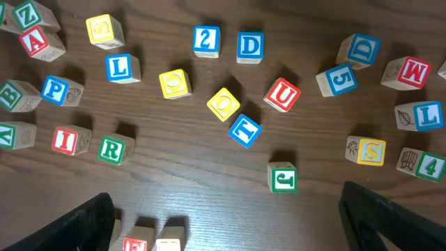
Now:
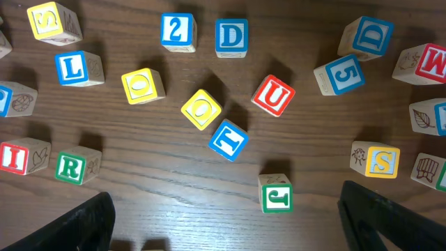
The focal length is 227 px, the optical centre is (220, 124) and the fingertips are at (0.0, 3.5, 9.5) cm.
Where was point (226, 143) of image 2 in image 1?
[243, 133]
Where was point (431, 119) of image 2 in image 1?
[411, 118]
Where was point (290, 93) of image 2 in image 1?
[296, 92]
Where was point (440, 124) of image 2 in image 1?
[418, 122]
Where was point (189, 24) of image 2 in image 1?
[217, 35]
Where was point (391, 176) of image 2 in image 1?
[378, 163]
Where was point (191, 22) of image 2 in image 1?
[218, 34]
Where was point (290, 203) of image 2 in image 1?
[294, 184]
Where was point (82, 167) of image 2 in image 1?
[121, 150]
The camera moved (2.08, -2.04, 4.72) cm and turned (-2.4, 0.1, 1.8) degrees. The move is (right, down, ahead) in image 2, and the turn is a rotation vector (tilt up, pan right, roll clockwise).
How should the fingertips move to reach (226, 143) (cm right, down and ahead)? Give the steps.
Match in image 1: (243, 133)
Lens distortion: small
Corrected for the turn = (243, 133) rotated by (2.4, -0.1, -1.8) degrees = (243, 123)
Parallax in y = 123 − 143 = -20 px
Pixels from centre = 123 − 124 = -1 px
Depth = (focal length × move down − pixels from centre × move ahead) / parallax = (227 × (-2.04) − (-1) × 4.72) / (-20) = (-463.08 − (-4.72)) / (-20) = -458.36 / (-20) = 22.9 cm
Right of the camera = (x − centre x) × depth / focal length = (226 − 220) × 22.9 / 227 = 0.6 cm
Down from the camera = (y − centre y) × depth / focal length = (143 − 124) × 22.9 / 227 = 1.9 cm
From the fingertips = (right, down, depth) − fingertips = (0.6, 1.9, 22.9) − (0.0, 3.5, 9.5) = (0.6, -1.6, 13.4) cm
Is that point where the fingertips would close? no
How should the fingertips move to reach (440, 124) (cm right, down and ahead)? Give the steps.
Match in image 1: (418, 122)
Lens distortion: small
Corrected for the turn = (418, 122) rotated by (2.4, -0.1, -1.8) degrees = (417, 106)
Parallax in x = 417 − 440 = -23 px
Pixels from centre = 417 − 220 = 197 px
Depth = (focal length × move right − pixels from centre × move ahead) / parallax = (227 × 2.08 − 197 × 4.72) / (-23) = (472.16 − 929.84) / (-23) = -457.68 / (-23) = 19.9 cm
Right of the camera ≈ 19.5 cm
Down from the camera ≈ 0.0 cm
From the fingertips = (right, down, depth) − fingertips = (19.5, 0.0, 19.9) − (0.0, 3.5, 9.5) = (19.5, -3.5, 10.4) cm
Is that point where the fingertips would close? no
